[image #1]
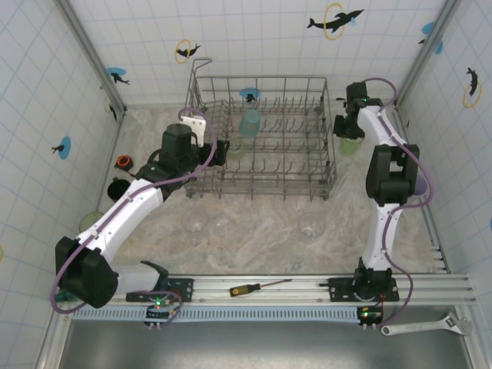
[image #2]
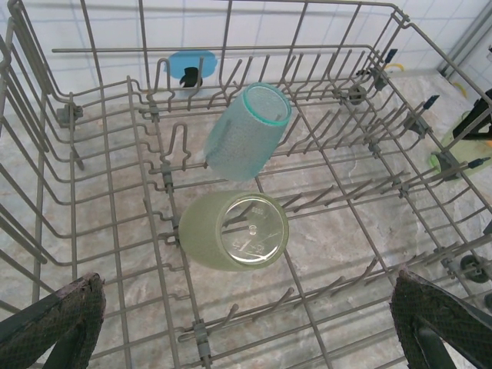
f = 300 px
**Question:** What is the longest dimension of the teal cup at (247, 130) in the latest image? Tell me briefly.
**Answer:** Roughly 11.7 centimeters.

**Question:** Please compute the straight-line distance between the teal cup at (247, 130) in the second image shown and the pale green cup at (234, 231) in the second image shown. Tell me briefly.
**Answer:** Close to 11.9 centimeters.

